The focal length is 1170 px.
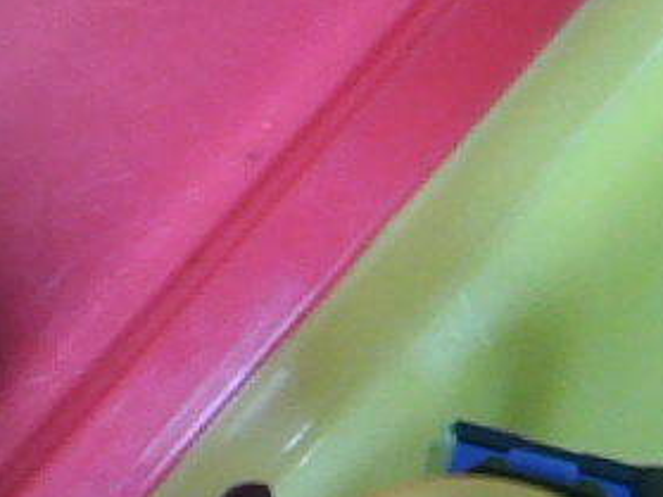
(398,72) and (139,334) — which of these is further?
(139,334)

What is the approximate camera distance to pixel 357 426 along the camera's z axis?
18.7cm

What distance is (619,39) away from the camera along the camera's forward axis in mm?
174

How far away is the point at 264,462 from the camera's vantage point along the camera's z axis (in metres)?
0.184

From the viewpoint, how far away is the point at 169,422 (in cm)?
16.1

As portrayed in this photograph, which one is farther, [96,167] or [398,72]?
[96,167]

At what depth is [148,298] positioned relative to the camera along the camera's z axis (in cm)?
19.1

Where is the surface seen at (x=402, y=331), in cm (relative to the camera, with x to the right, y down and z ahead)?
(1.1, 1.3, 18.5)

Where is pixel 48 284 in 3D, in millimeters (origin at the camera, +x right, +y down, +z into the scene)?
(-45, 6, 194)

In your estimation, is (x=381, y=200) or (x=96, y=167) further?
(x=96, y=167)

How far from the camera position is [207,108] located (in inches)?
7.53

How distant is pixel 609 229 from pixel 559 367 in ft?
0.077

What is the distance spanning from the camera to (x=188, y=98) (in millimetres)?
192

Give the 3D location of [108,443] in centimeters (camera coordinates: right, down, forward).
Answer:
(-3.0, 2.6, 16.2)

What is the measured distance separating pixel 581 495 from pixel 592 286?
0.245 feet

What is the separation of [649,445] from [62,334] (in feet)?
0.313

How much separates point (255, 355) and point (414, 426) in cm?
3.8

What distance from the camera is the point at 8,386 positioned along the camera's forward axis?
0.640 ft

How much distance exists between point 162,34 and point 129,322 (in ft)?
0.153

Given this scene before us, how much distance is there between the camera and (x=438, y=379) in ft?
0.609

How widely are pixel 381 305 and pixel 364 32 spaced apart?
0.044 m
